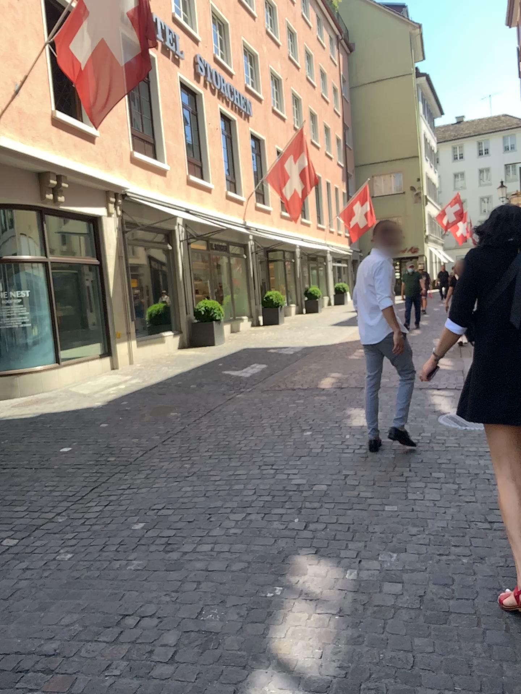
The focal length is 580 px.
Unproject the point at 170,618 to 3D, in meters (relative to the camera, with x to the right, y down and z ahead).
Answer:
(-0.37, 1.13, 2.41)

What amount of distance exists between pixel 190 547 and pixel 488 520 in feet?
5.30

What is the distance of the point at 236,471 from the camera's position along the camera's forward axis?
169 inches

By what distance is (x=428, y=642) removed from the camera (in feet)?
7.06

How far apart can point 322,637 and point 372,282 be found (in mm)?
2662

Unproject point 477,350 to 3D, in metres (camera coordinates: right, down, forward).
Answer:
(0.90, 0.02, 2.42)

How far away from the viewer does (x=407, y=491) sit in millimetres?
3654

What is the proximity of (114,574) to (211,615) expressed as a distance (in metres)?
0.70

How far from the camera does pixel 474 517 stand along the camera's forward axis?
3195 millimetres

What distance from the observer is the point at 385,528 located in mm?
3123

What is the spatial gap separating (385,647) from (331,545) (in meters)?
0.85

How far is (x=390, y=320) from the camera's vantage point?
4.37 metres

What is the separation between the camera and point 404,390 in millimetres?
4379

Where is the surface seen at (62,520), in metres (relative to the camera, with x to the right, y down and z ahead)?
(-1.26, 1.11, 3.69)

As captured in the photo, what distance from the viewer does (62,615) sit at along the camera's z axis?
254 cm

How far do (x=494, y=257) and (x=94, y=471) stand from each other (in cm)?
350

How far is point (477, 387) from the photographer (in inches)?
94.8
